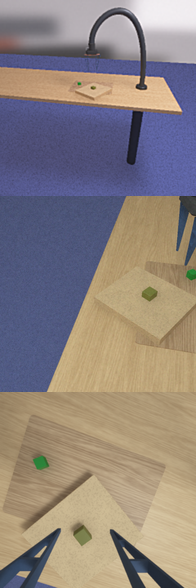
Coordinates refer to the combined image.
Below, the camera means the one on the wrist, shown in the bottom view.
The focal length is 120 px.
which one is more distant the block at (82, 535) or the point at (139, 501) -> point at (139, 501)
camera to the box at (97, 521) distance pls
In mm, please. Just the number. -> 258
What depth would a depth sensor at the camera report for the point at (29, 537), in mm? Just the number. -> 243
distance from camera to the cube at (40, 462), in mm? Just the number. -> 234
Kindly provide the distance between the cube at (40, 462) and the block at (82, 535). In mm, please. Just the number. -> 172
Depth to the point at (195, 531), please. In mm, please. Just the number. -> 317
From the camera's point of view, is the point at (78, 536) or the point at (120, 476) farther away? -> point at (120, 476)
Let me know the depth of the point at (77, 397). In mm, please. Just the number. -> 254
